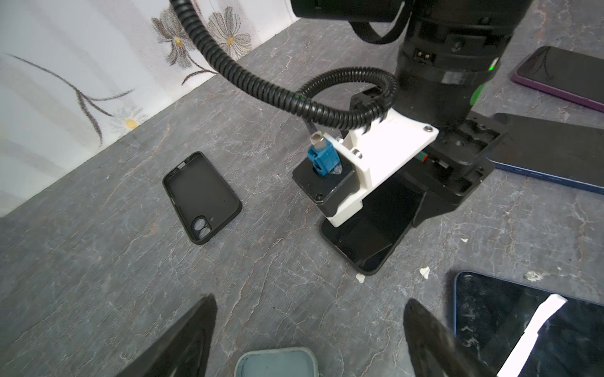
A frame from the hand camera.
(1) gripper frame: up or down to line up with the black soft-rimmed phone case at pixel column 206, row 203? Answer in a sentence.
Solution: In the gripper's own frame, pointing straight at the black soft-rimmed phone case at pixel column 206, row 203 requires the gripper to move down.
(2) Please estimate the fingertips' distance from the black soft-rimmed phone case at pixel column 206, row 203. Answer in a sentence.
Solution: The black soft-rimmed phone case lies roughly 25.0 centimetres from the fingertips.
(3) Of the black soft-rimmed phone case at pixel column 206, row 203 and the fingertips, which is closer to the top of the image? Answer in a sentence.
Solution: The black soft-rimmed phone case at pixel column 206, row 203 is closer to the top edge than the fingertips.
